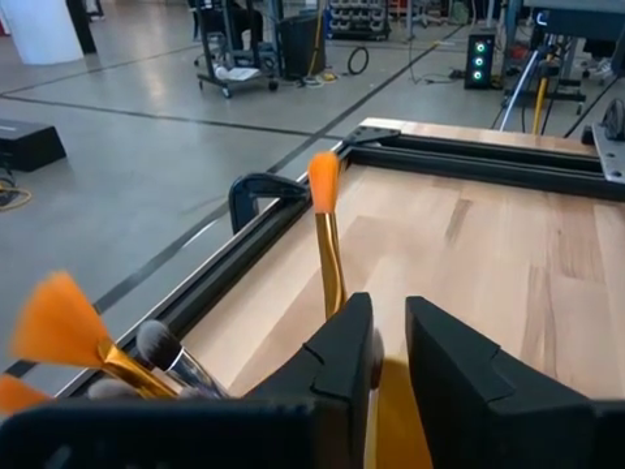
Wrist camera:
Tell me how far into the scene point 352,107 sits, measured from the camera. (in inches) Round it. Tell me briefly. The estimated depth of point 352,107 from the camera is 136 in.
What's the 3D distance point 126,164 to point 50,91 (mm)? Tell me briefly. Taking depth into account, point 126,164 and point 50,91 are 2166 mm apart.
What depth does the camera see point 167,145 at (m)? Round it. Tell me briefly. The depth of point 167,145 is 3.00 m.
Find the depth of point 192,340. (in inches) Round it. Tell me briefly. The z-distance from the camera to point 192,340 is 11 in.
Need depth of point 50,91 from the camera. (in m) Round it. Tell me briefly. From the lens, point 50,91 is about 4.22 m away.
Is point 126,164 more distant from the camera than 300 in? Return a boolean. false
